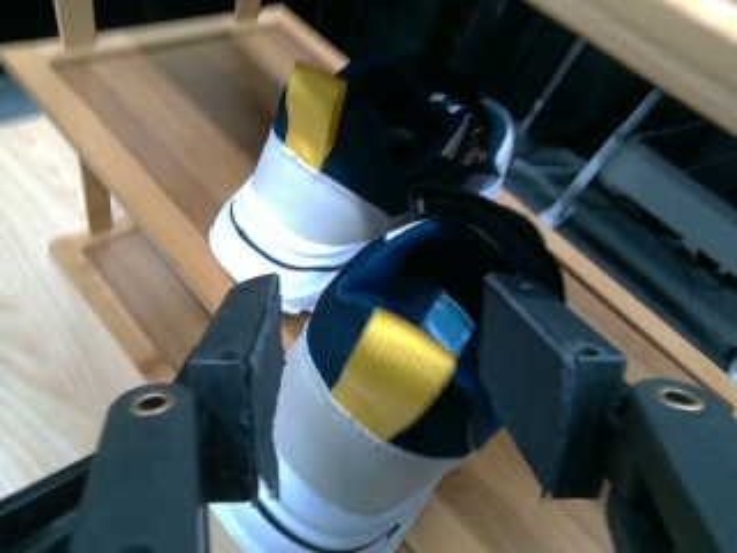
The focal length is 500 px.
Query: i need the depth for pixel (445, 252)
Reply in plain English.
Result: 15 centimetres or so.
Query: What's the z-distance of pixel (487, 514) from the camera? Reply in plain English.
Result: It's 21 centimetres away.
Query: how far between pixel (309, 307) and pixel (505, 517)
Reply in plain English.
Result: It comes to 12 centimetres.
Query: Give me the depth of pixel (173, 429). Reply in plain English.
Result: Roughly 6 centimetres.
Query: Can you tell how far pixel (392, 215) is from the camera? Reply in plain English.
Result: About 22 centimetres.
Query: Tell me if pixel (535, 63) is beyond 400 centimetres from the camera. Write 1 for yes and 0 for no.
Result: 0
